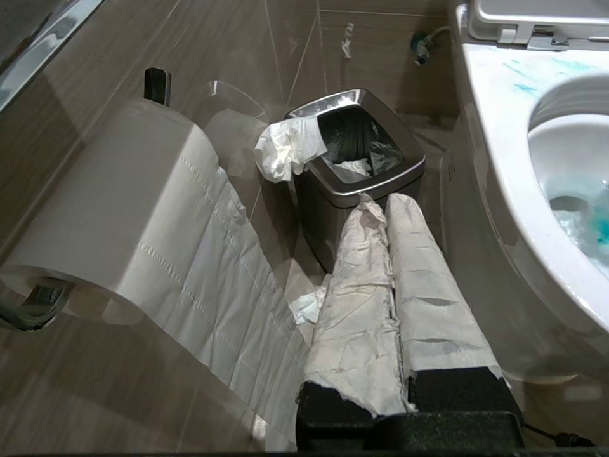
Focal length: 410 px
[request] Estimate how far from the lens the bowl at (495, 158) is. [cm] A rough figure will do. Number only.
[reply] 45
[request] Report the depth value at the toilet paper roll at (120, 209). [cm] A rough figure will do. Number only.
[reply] 20
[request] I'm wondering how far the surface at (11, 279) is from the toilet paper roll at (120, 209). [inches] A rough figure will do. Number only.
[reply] 2
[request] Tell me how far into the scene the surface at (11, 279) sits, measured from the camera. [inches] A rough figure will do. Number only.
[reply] 7
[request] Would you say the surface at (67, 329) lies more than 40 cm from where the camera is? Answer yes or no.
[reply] no
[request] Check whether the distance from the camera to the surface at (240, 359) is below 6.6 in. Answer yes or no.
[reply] no
